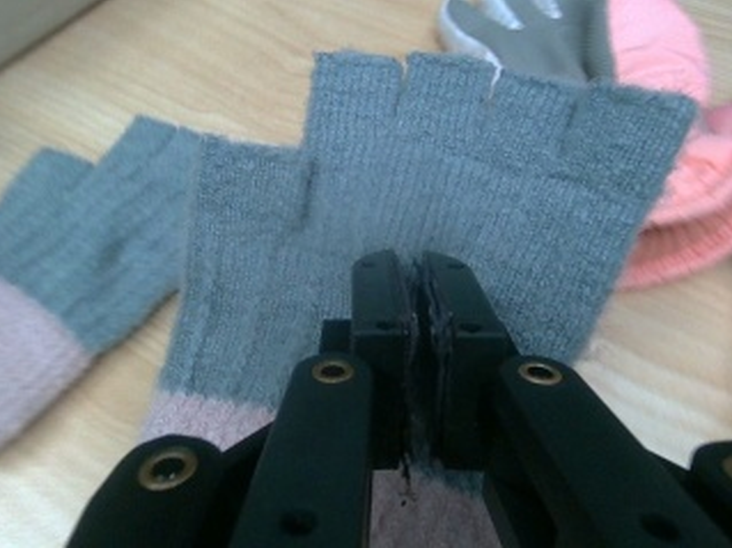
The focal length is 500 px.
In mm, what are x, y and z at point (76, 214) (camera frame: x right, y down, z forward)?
(-125, -26, 212)

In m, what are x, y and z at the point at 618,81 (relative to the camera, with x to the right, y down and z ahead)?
(0.111, -0.085, 0.220)

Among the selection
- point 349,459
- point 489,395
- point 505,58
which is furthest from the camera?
point 505,58

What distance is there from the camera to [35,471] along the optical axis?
0.170m

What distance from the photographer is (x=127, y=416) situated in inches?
7.12

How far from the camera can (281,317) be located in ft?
0.416

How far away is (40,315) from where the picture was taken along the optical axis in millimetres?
184

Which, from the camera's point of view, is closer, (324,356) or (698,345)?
(324,356)

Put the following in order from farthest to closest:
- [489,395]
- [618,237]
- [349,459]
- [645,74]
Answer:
[645,74] > [618,237] > [489,395] > [349,459]

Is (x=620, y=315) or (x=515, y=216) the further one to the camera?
(x=620, y=315)

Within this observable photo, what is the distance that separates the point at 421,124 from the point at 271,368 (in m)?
0.074

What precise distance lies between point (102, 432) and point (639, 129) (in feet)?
0.621

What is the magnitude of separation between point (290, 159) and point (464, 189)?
41 mm

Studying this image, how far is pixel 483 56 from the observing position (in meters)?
0.247

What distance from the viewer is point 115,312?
189 mm

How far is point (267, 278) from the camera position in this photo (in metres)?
0.123

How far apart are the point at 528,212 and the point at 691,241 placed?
137mm

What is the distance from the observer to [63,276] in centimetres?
19.4

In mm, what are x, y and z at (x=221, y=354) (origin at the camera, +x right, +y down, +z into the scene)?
(-39, 22, 135)

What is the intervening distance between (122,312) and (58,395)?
0.124 feet

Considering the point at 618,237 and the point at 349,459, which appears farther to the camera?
the point at 618,237

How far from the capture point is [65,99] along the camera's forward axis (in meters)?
0.260

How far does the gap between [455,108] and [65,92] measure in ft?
0.793
